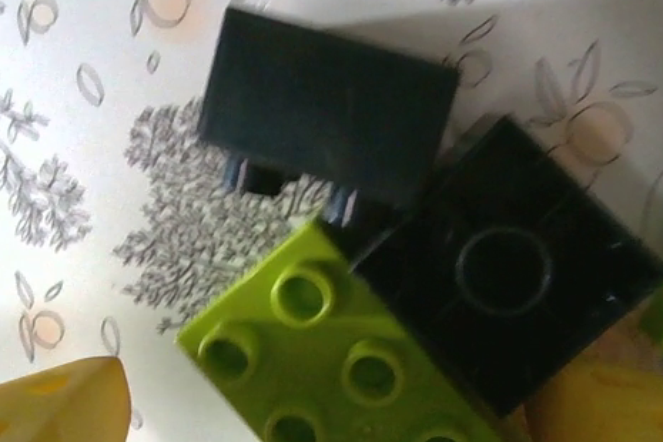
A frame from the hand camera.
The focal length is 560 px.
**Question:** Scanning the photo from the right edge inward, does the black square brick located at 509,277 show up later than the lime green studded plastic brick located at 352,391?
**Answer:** no

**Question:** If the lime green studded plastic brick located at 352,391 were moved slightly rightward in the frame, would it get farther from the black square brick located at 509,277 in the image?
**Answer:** no

